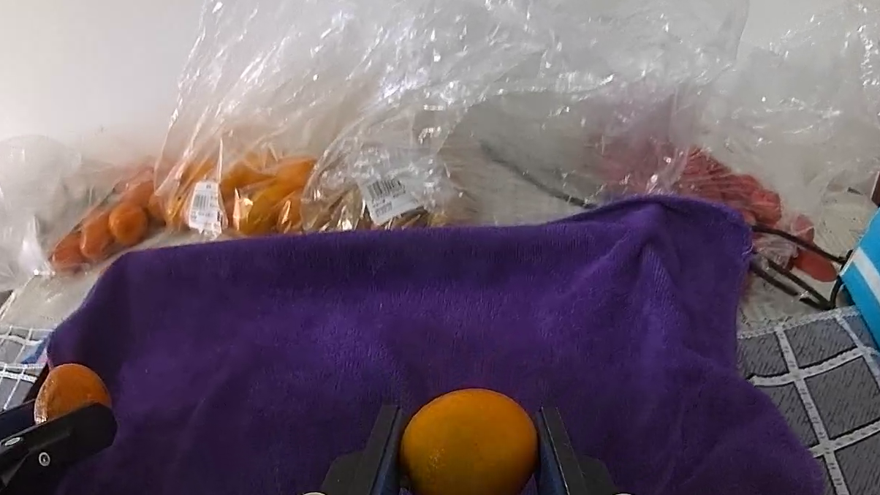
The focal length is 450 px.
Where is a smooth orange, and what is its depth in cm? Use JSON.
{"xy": [468, 452], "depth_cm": 9.5}
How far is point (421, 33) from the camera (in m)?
0.21
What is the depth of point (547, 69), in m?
0.19
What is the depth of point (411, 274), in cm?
22.4
